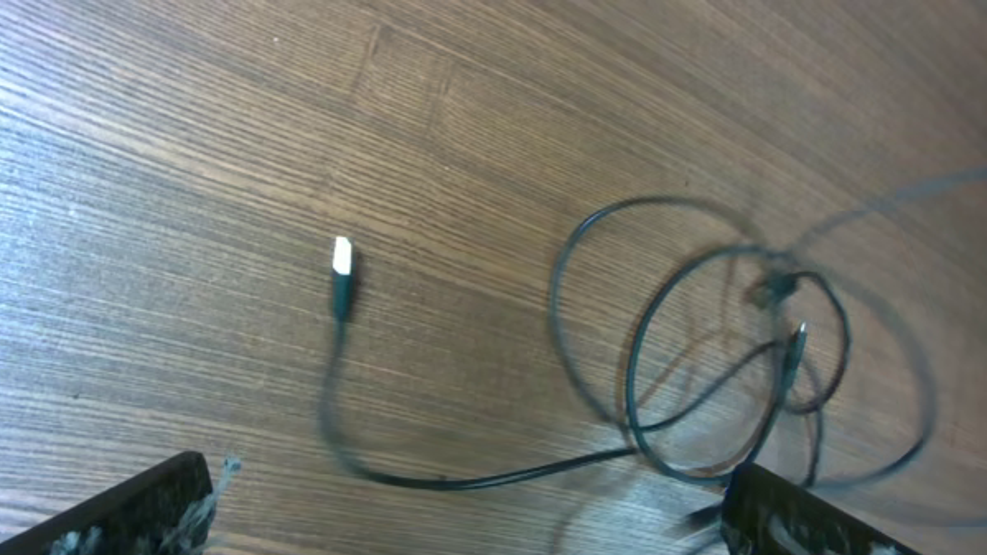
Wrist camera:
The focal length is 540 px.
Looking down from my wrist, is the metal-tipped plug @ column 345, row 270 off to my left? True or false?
True

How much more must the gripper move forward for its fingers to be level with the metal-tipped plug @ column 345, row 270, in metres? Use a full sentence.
The fingertips would draw level with the metal-tipped plug @ column 345, row 270 after a forward move of 0.136 metres.

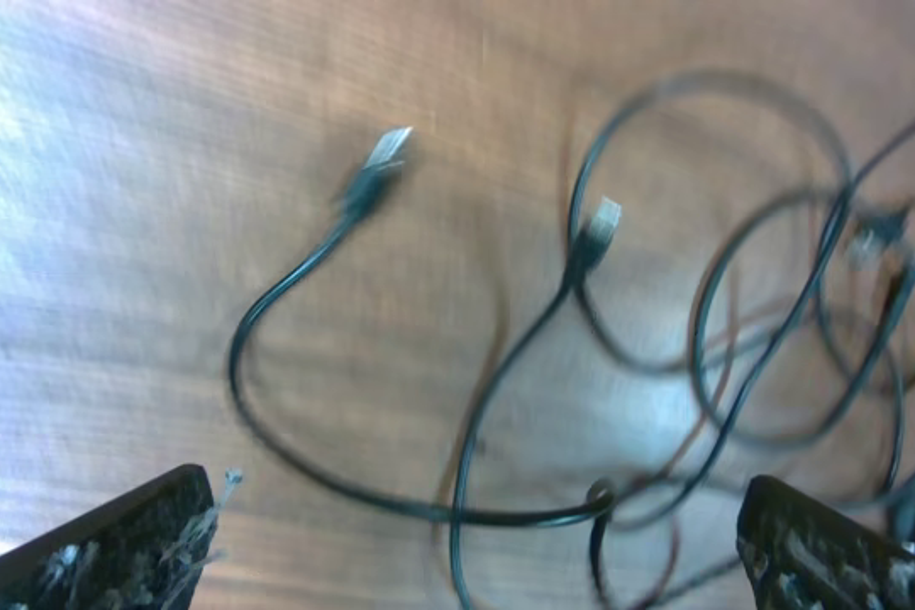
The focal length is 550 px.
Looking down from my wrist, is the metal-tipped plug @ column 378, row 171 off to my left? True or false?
True

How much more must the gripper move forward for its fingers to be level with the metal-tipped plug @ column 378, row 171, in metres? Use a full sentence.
The fingertips would draw level with the metal-tipped plug @ column 378, row 171 after a forward move of 0.109 metres.

